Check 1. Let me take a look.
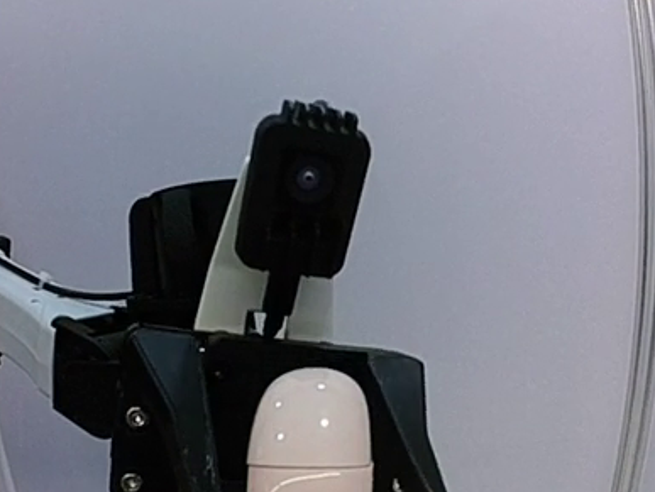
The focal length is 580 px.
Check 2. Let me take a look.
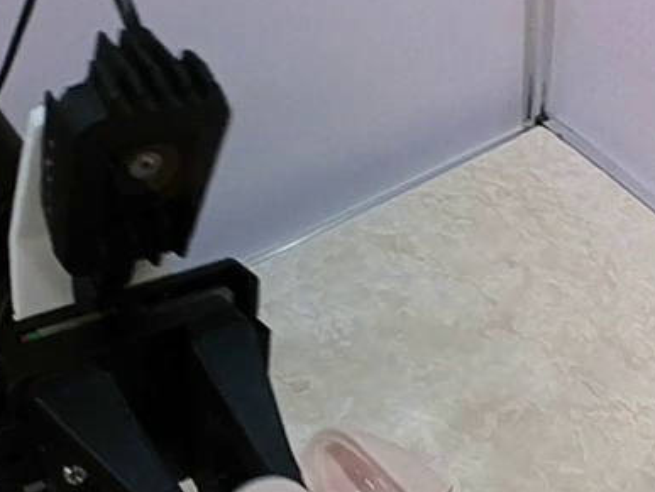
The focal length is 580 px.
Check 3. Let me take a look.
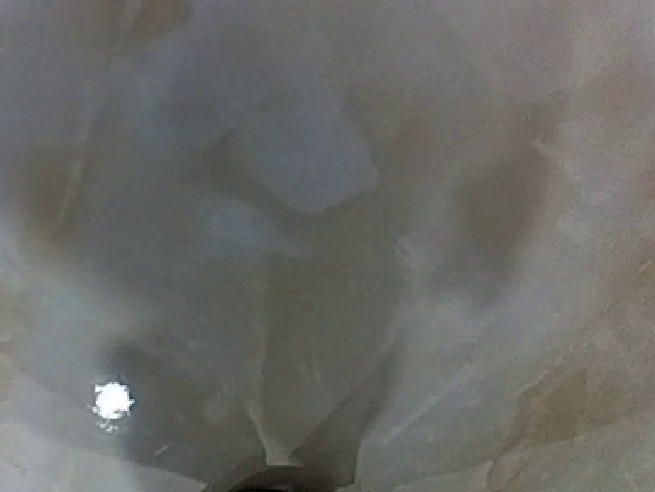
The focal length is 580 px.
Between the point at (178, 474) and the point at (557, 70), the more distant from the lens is the point at (178, 474).
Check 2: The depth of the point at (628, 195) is 654 millimeters.
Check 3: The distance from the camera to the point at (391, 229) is 74 millimeters.
